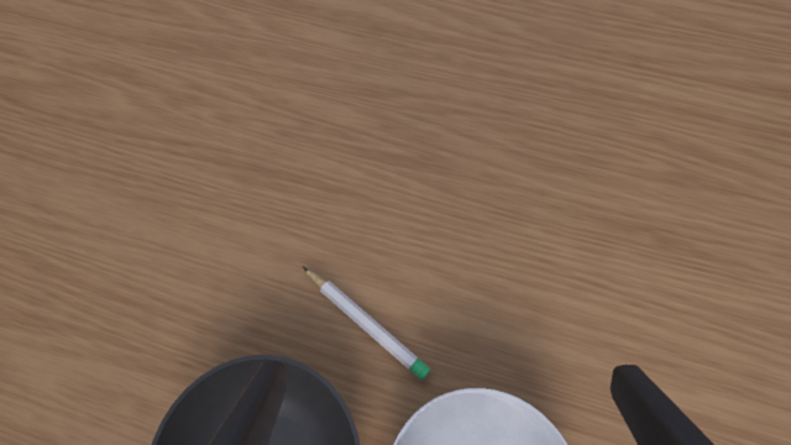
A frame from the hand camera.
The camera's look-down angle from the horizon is 70 degrees.
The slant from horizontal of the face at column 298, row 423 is 5 degrees.
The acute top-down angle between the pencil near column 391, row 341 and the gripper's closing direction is 40 degrees.
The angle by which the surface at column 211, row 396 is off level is 61 degrees.
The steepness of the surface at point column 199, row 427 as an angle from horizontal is 54 degrees.
